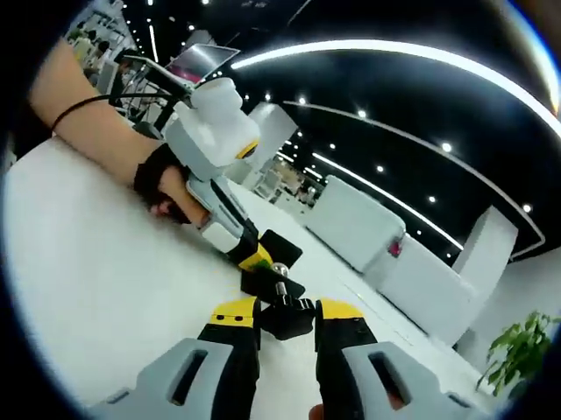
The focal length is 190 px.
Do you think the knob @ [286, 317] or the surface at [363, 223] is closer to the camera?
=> the knob @ [286, 317]
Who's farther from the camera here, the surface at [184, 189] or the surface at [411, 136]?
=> the surface at [411, 136]
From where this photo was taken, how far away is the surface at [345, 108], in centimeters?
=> 306.6 centimeters
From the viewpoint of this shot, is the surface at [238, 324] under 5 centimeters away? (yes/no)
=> no
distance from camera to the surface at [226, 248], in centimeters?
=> 15.9 centimeters
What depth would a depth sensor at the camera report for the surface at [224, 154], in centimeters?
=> 13.8 centimeters
